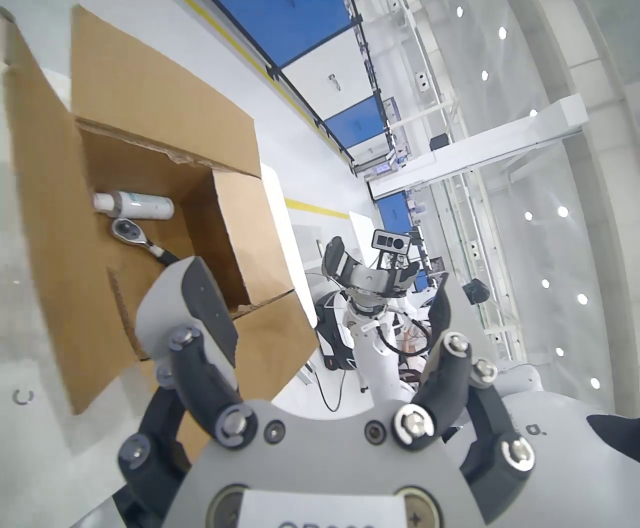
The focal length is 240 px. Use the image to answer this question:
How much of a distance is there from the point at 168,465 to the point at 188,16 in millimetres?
2606

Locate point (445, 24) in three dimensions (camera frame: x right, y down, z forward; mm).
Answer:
(2530, -5153, 4725)

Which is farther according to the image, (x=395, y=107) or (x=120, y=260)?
(x=395, y=107)

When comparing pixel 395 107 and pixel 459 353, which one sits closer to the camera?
pixel 459 353

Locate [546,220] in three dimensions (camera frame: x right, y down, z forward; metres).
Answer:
(4.873, -0.963, 5.073)

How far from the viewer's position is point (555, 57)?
3.273m

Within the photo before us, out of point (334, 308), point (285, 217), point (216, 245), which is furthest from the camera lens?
point (334, 308)

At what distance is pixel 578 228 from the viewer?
14.592 feet

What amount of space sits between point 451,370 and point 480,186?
7.073 m

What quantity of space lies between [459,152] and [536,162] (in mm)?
1633

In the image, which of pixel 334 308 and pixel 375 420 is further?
pixel 334 308

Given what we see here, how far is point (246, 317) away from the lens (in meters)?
0.340

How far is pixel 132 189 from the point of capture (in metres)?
0.346

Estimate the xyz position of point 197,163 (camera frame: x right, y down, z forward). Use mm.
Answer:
(-190, -146, 342)

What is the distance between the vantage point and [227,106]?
0.393m

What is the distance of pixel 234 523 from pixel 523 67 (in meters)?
6.326

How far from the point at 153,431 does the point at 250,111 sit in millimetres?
2605

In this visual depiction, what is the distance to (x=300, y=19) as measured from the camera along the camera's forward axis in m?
2.152

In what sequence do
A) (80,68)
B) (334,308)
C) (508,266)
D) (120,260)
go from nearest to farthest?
1. (80,68)
2. (120,260)
3. (334,308)
4. (508,266)

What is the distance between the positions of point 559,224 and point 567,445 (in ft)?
21.739

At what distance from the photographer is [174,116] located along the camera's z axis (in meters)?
0.301

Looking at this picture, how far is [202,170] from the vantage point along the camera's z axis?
360 mm

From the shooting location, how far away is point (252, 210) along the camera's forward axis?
0.434 m
